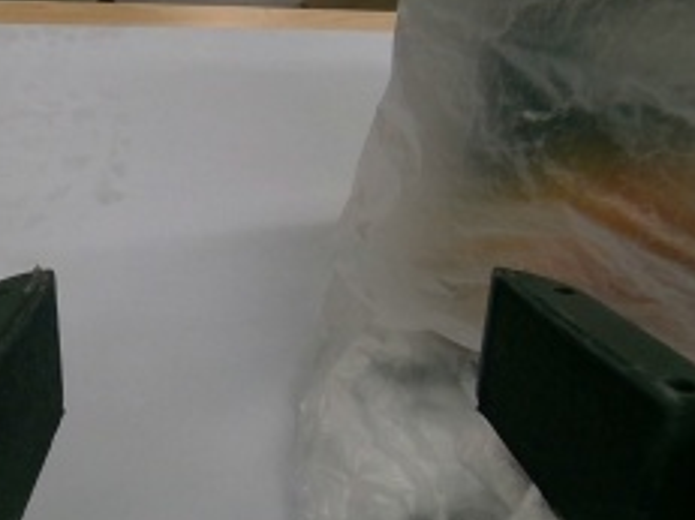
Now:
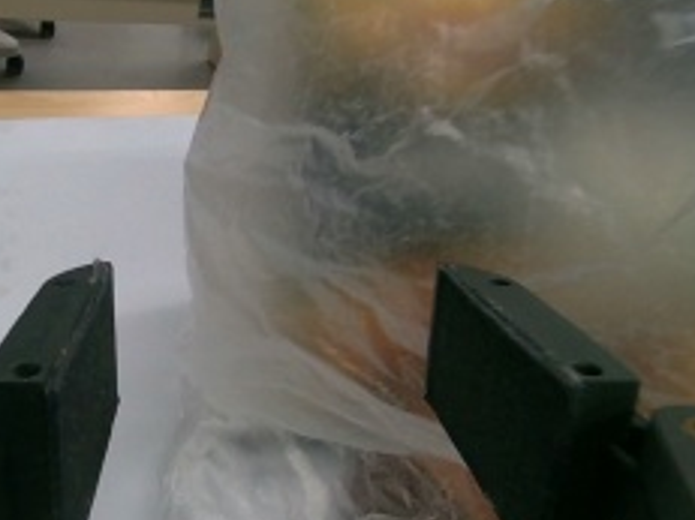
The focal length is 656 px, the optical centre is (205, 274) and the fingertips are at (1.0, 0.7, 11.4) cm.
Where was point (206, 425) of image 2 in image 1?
[359, 345]
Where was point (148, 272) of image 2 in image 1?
[270, 186]
